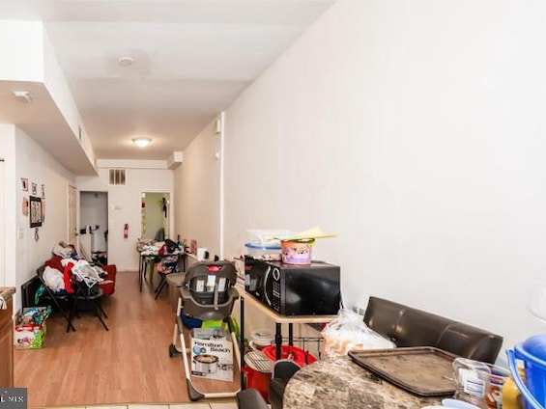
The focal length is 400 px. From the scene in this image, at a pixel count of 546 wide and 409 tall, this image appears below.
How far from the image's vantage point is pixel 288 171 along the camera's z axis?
3050 millimetres

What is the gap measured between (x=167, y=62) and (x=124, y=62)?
35cm

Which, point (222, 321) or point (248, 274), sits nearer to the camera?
point (248, 274)

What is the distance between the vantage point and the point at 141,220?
386 inches

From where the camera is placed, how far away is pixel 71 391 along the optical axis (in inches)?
121

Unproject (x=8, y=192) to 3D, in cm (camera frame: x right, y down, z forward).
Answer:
(-290, -13, 438)

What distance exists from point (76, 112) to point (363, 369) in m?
4.81

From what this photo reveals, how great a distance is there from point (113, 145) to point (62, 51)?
469 centimetres

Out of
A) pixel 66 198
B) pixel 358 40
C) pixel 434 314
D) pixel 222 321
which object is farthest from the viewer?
pixel 66 198

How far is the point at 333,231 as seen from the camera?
2.39 metres

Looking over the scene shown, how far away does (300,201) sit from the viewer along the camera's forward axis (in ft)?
9.33

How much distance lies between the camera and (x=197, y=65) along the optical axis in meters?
3.39

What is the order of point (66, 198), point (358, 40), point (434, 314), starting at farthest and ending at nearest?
point (66, 198)
point (358, 40)
point (434, 314)

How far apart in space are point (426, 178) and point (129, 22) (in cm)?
213

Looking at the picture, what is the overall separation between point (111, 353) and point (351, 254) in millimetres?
2963

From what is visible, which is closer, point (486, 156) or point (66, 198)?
point (486, 156)

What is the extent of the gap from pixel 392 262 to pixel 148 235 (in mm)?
9185

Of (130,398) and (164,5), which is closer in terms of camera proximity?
(164,5)

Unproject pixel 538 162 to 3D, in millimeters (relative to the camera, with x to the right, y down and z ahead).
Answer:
(777, -123, 1179)

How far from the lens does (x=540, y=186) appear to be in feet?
3.85

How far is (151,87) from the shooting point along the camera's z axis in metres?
4.00

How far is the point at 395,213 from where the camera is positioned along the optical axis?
1.81 m

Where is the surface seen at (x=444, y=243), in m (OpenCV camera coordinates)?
(0.65, 0.15, 1.53)
